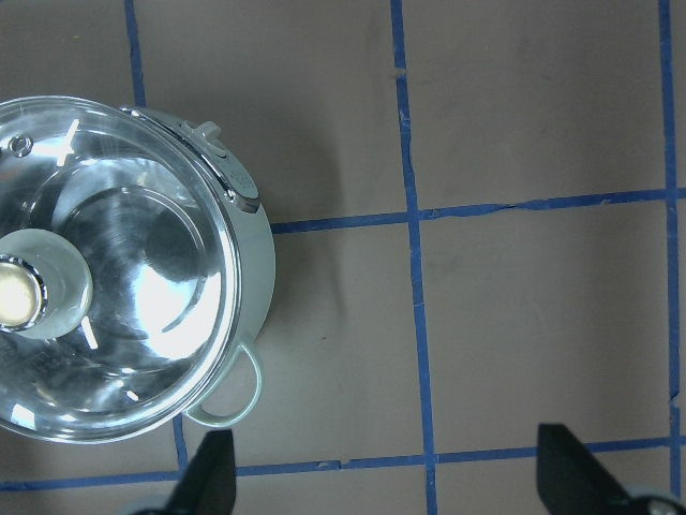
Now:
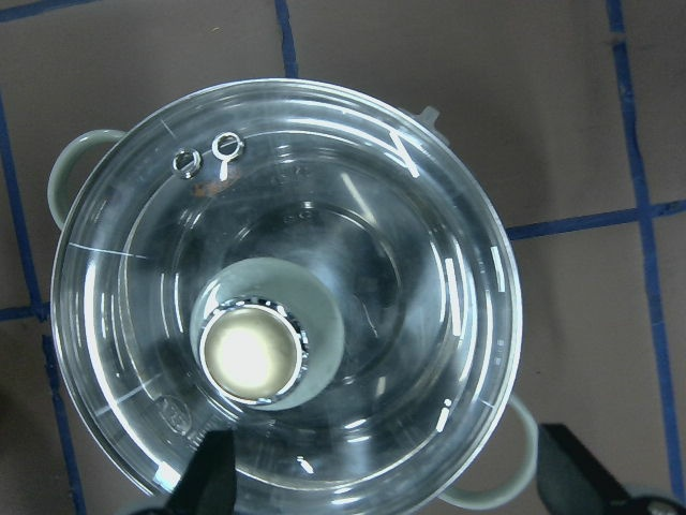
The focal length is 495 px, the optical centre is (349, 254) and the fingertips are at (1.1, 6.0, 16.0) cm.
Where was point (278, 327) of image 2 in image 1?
[29, 280]
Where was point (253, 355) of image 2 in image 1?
[14, 297]
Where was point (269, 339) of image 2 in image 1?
[24, 287]
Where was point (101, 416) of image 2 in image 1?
out of view
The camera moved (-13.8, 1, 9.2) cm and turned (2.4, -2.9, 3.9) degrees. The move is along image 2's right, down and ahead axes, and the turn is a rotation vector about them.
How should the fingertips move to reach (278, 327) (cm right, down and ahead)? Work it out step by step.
Same point in image 1: (29, 280)
Lens distortion: small
With the camera's turn undone = (29, 280) rotated by (-2.4, 2.9, -3.9) degrees = (65, 320)
Shift in x = 65 - 278 = -213 px
Pixels from centre = 65 - 349 = -284 px
Depth = (focal length · move right - pixels from centre · move ahead) / shift = (495 · (-13.8) - (-284) · 9.2) / (-213) = (-6831 - (-2612.8)) / (-213) = -4218.2 / (-213) = 19.8 cm
Right of the camera = (x - centre x) · depth / focal length = (278 - 349) · 19.8 / 495 = -2.8 cm
Down from the camera = (y - centre y) · depth / focal length = (327 - 254) · 19.8 / 495 = 2.9 cm
From the fingertips = (right, down, depth) - fingertips = (-2.8, 2.9, 19.8) - (1.1, 6.0, 16.0) = (-3.9, -3.1, 3.8) cm
If I closed now, would that point be between the fingertips? no
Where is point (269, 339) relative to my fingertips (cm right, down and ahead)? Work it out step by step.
Same point in image 1: (24, 287)
Lens distortion: small
With the camera's turn undone = (24, 287) rotated by (-2.4, 2.9, -3.9) degrees = (61, 327)
Shift in x = 61 - 269 = -208 px
Pixels from centre = 61 - 349 = -288 px
Depth = (focal length · move right - pixels from centre · move ahead) / shift = (495 · (-13.8) - (-288) · 9.2) / (-208) = (-6831 - (-2649.6)) / (-208) = -4181.4 / (-208) = 20.1 cm
Right of the camera = (x - centre x) · depth / focal length = (269 - 349) · 20.1 / 495 = -3.2 cm
Down from the camera = (y - centre y) · depth / focal length = (339 - 254) · 20.1 / 495 = 3.5 cm
From the fingertips = (right, down, depth) - fingertips = (-3.2, 3.5, 20.1) - (1.1, 6.0, 16.0) = (-4.3, -2.5, 4.1) cm
If I closed now, would that point be between the fingertips? no
